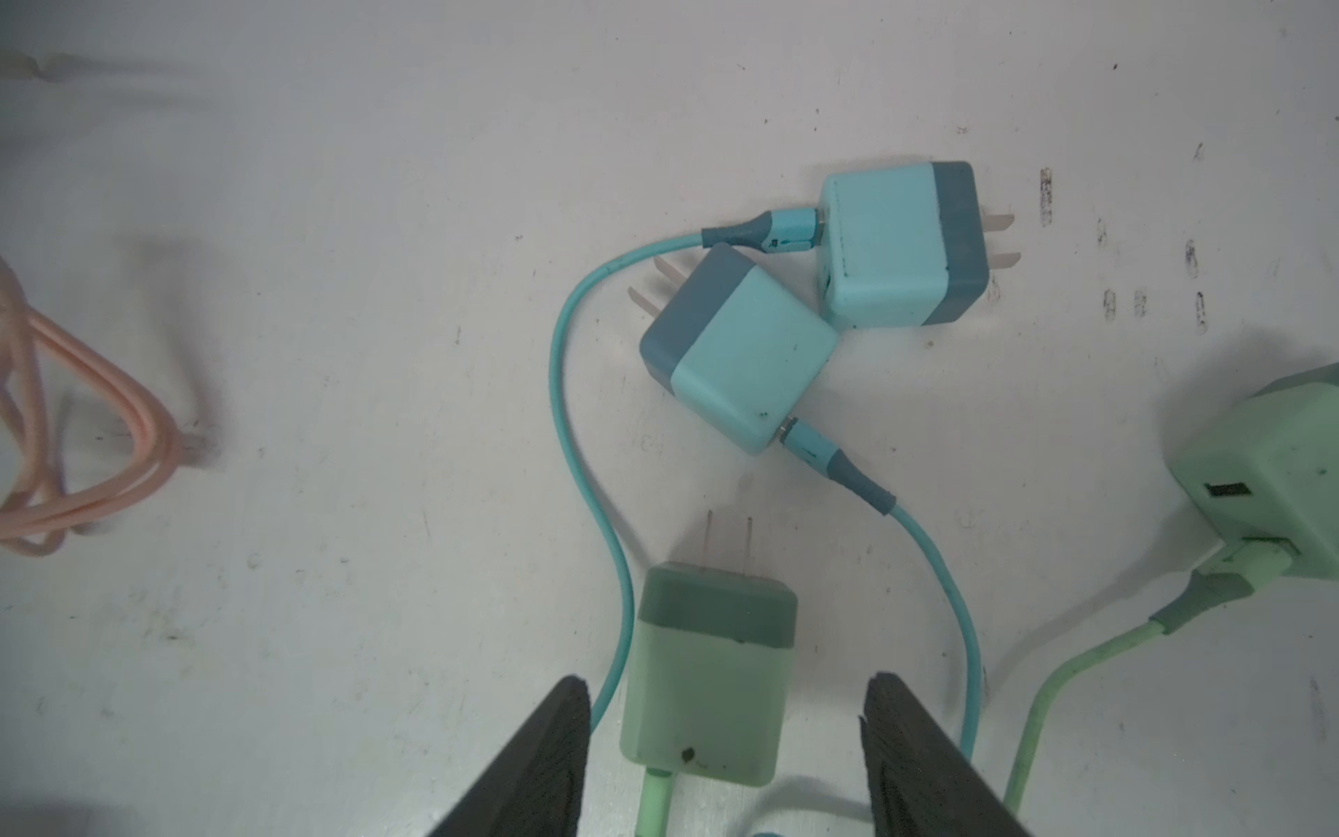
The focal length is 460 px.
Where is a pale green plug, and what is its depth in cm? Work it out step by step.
Pixel: (706, 674)
Opposite edges: (630, 661), (787, 686)
Size in pixels = √((787 − 630)² + (686 − 661)²) = 159 px
Physical size ≈ 3.9 cm
Depth = focal length × physical size / size in pixels = 460 × 3.9 / 159 = 11.3 cm
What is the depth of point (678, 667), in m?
0.117
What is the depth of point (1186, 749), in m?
0.131
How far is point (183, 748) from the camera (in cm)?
14.2
